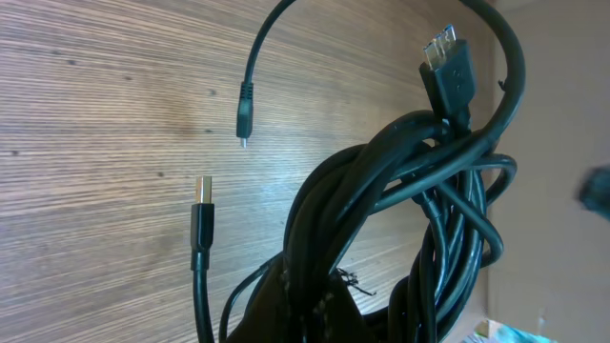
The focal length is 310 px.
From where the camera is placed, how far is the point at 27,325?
8.00 inches

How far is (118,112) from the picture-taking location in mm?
233

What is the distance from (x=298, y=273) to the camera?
0.08 m

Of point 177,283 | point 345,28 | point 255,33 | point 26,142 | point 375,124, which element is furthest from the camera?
point 375,124

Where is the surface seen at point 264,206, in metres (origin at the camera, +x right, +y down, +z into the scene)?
(-0.043, 0.035, 0.323)

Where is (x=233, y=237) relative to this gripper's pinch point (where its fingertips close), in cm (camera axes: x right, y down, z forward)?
(-7.0, 3.0, 20.6)

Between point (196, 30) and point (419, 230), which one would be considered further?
point (419, 230)

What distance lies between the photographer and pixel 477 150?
0.10 metres

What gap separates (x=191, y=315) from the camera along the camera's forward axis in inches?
10.85

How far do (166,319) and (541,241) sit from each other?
0.79 metres

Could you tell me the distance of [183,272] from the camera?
0.27 metres

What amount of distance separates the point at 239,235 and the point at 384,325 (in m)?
0.20

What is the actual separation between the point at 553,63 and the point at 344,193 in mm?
810

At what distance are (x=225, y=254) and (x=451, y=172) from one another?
0.802 ft

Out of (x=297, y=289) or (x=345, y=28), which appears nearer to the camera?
(x=297, y=289)

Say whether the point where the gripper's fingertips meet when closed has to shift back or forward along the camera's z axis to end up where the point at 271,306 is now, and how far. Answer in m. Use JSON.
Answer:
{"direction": "back", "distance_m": 0.027}

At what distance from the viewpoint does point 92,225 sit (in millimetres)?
225

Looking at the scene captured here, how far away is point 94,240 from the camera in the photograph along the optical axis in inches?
8.88

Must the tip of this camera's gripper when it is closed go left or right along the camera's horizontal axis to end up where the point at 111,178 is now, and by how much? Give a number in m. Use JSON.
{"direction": "left", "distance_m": 0.146}

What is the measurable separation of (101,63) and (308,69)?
0.20m

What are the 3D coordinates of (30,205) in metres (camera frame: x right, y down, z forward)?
(-0.181, 0.022, 0.202)

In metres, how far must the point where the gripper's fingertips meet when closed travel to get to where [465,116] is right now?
0.08

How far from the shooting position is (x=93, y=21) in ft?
0.72

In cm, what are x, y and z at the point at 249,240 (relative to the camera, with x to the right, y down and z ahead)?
(-5.7, 6.9, 31.2)

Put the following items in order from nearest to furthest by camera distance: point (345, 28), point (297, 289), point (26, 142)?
point (297, 289) < point (26, 142) < point (345, 28)

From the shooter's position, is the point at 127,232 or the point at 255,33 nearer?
the point at 127,232

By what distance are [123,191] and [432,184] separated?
0.23m
